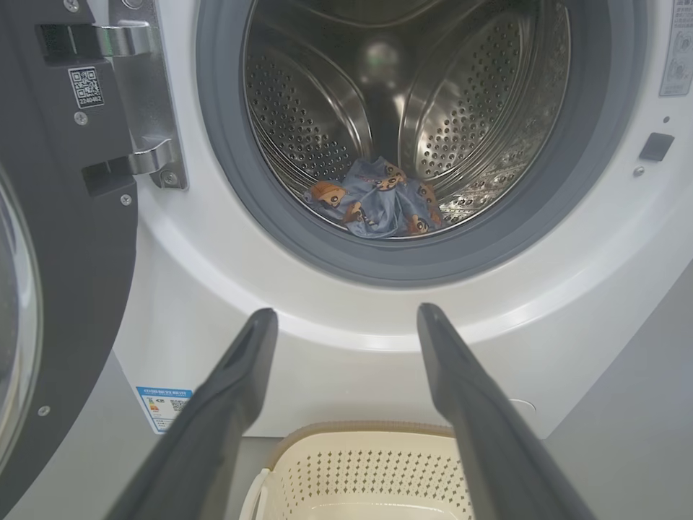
In camera coordinates, the spot at pixel (x=372, y=427) has a depth of sixteen inches.
In camera coordinates, the glossy black washing machine door at (x=84, y=238) has a depth of eight inches.
In camera coordinates, the metal hinge at (x=144, y=93) has a depth of nine inches.
In camera coordinates, the spot at pixel (x=382, y=131) has a depth of twenty-three inches.
In camera coordinates, the spot at pixel (x=157, y=86) has a depth of nine inches.
In camera coordinates, the spot at pixel (x=55, y=488) has a depth of seventeen inches.
The straight-line distance between the metal hinge at (x=144, y=93) and the glossy black washing machine door at (x=84, y=238) is four inches.
When the spot at pixel (x=506, y=105) and the spot at pixel (x=668, y=162) are compared by camera distance, the farther is the spot at pixel (x=506, y=105).
